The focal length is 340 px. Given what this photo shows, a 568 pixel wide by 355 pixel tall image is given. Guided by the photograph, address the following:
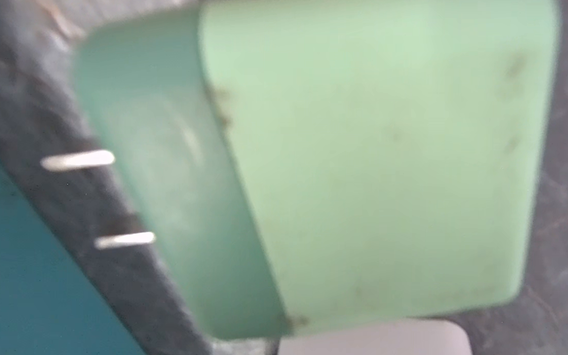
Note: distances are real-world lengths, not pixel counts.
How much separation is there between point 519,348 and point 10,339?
11.3cm

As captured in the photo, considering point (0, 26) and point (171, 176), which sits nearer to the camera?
point (171, 176)

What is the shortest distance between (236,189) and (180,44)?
0.01 metres

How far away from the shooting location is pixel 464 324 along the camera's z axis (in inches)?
3.15

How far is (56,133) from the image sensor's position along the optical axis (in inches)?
2.91

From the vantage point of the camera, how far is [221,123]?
3.5cm

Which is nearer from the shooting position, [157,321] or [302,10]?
[302,10]

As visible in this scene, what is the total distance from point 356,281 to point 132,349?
79 millimetres

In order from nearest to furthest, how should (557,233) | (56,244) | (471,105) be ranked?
(471,105), (557,233), (56,244)

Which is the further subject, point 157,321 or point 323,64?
point 157,321

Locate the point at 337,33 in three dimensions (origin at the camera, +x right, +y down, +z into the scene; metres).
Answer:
(0.005, -0.012, 0.031)

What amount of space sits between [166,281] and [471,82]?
0.08 m

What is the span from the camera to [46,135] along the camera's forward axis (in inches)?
2.93

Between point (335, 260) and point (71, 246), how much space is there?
69 mm

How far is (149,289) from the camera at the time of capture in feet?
0.30

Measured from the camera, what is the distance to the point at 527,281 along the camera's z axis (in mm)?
70

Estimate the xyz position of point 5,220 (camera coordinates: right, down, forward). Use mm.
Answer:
(-49, 8, 78)

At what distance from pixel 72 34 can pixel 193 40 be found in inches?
1.58

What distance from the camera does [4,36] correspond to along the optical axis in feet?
0.22

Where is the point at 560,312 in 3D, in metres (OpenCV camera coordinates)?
(0.069, 0.032, 0.073)

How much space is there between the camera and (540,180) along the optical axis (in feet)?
0.19

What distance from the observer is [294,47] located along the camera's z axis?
3.1 cm

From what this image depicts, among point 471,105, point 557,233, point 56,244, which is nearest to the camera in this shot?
point 471,105
